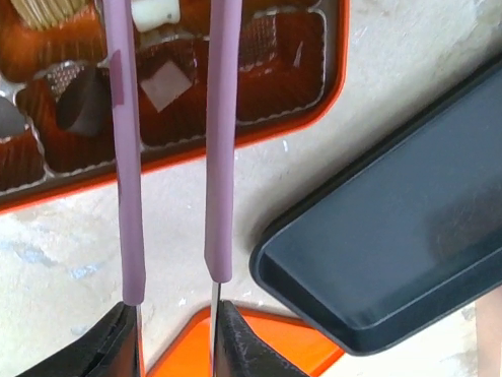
### From the point of view of a person staring straight into this camera, is the black tray at (485, 186) toward their right or left?
left

### Does the part of the black tray at (485, 186) lie within pixel columns 0 to width / 2?
no

